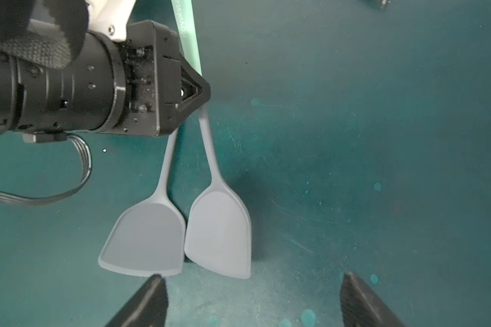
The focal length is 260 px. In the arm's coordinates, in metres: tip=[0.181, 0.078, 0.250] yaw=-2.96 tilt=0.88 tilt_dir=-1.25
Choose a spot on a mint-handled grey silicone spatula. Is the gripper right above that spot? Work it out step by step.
Mint-handled grey silicone spatula: at (219, 233)
Spot straight below the gripper: (281, 270)
Gap right in the image ≈ -0.078 m
Gap up in the image ≈ 0.039 m
Image right, in the arm's axes = (cos(yaw), sin(yaw)) = (cos(-2.96), sin(-2.96)) = (-0.984, -0.181)
Image up, in the arm's axes = (-sin(yaw), cos(yaw)) = (0.181, -0.984)
Move = gap right × image right + gap up × image up = -0.078 × (-0.984, -0.181) + 0.039 × (0.181, -0.984) = (0.084, -0.024) m
Goal = tip + move = (0.181, 0.078) + (0.084, -0.024) = (0.265, 0.054) m
Length of the move = √(0.084² + (-0.024)²) = 0.087 m
Lined up (within 0.02 m)? 0.087 ≥ 0.02, so no
